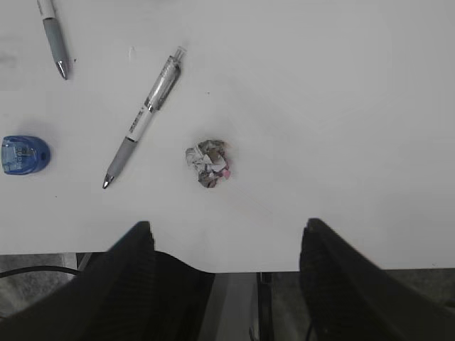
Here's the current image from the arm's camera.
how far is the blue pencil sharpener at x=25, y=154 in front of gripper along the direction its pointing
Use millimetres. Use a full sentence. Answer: Along the tool axis, the blue pencil sharpener at x=25, y=154 sits beyond the tool tip by 202 millimetres.
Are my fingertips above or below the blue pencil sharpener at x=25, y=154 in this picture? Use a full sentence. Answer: In the picture, the fingertips are below the blue pencil sharpener at x=25, y=154.
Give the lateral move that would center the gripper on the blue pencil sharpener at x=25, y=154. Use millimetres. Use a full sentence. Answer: The lateral offset of the blue pencil sharpener at x=25, y=154 from the gripper fingertips is 181 millimetres left.
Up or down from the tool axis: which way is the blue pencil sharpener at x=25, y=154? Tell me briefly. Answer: You'd move down.
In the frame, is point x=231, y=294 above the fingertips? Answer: No.
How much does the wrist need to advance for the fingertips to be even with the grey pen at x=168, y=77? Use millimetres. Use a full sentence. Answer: For the fingertips to be even with the grey pen at x=168, y=77, the arm must advance 216 millimetres.
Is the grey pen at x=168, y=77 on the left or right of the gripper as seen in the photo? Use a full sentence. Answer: The grey pen at x=168, y=77 is positioned to the gripper's left.
